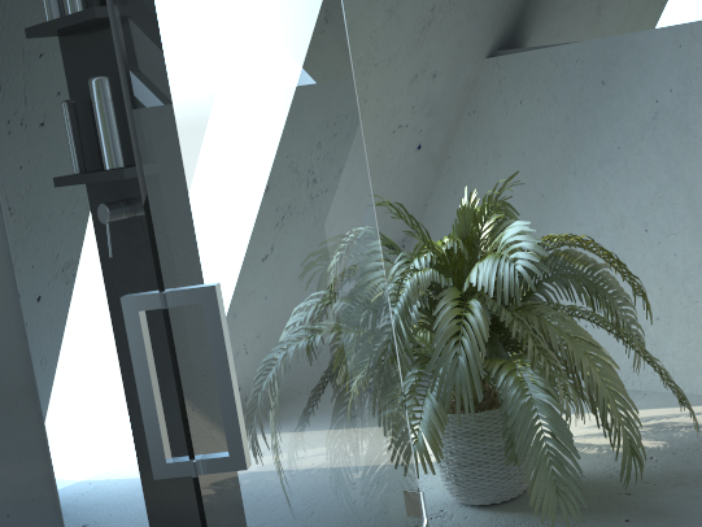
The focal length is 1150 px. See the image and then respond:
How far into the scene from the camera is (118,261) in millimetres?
2327

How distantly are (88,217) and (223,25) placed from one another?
1414 mm

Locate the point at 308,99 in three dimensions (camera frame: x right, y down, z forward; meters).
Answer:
(-0.06, -0.21, 1.48)

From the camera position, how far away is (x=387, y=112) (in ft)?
13.0

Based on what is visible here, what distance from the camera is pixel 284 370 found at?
1204 millimetres

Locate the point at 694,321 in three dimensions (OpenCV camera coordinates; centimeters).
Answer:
(114, 19, 379)

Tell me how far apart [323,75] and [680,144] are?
237 cm

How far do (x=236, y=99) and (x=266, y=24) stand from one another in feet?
0.64

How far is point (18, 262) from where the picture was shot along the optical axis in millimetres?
2743

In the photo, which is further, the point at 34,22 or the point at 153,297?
the point at 34,22

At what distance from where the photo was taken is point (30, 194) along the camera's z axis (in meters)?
2.64

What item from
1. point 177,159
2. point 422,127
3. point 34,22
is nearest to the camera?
point 177,159

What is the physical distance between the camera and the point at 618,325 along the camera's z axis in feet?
10.4

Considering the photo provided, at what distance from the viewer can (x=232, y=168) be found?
1115 millimetres

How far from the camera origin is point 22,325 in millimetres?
2784

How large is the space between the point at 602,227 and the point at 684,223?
0.32m

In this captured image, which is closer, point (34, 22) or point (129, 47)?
point (129, 47)

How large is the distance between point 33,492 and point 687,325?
217 centimetres

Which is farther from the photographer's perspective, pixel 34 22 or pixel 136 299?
pixel 34 22

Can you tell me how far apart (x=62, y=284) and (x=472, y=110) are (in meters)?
2.08

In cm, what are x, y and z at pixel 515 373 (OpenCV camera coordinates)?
(39, 26, 273)

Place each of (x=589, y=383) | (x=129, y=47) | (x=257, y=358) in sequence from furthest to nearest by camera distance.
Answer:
(x=589, y=383) → (x=257, y=358) → (x=129, y=47)

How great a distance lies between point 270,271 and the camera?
47.2 inches
